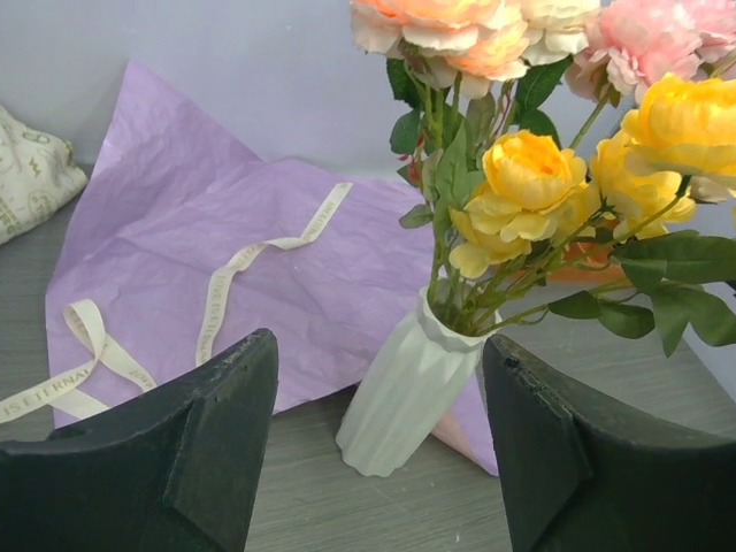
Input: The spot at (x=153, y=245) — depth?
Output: About 63.6cm.
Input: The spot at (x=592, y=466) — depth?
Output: About 6.8cm.
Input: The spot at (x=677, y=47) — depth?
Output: About 27.1cm.
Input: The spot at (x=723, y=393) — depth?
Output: About 79.6cm.
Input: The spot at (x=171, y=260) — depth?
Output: About 61.6cm.
